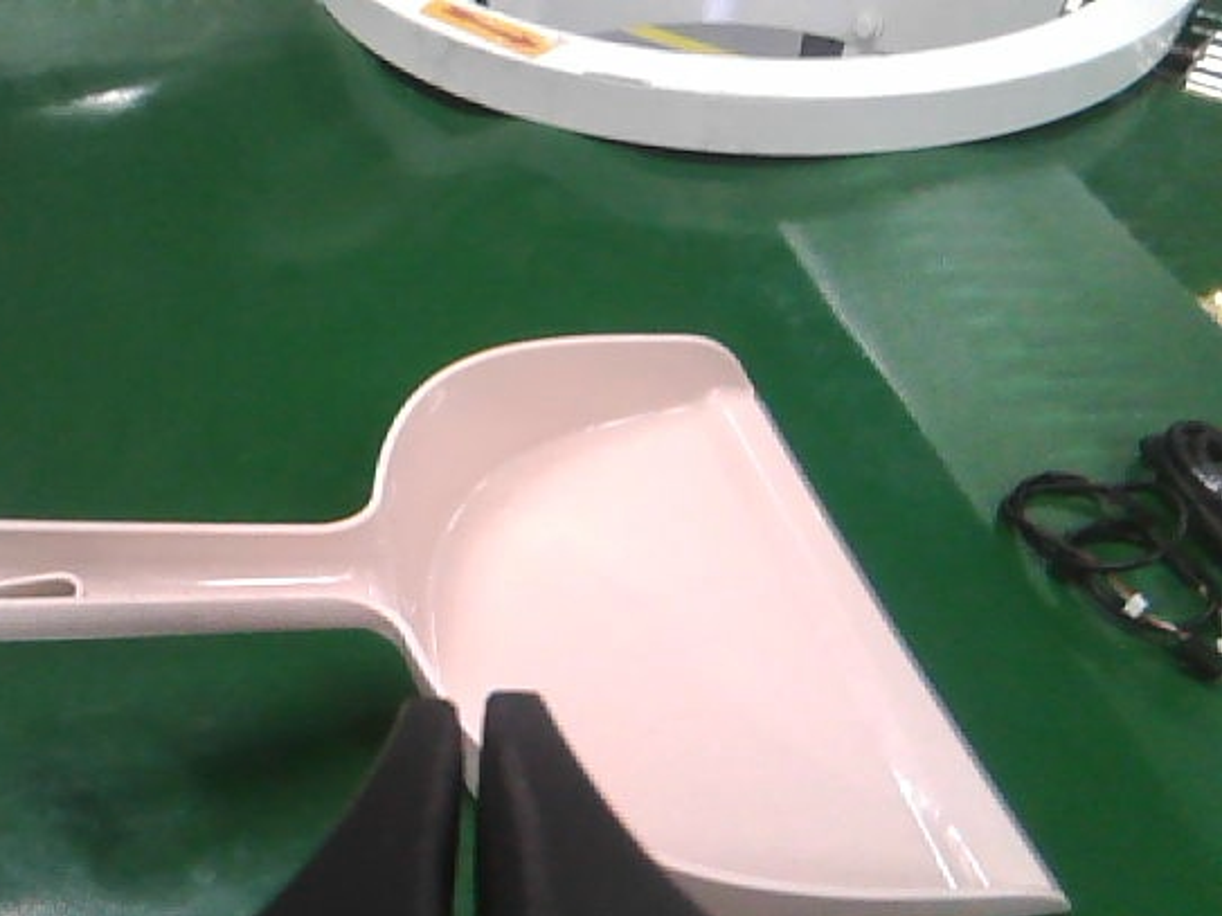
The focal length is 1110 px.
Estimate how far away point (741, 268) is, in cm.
50.2
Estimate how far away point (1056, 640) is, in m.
0.363
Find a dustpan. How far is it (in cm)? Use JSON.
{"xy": [737, 77], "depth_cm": 54.7}
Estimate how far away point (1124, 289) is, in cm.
49.0
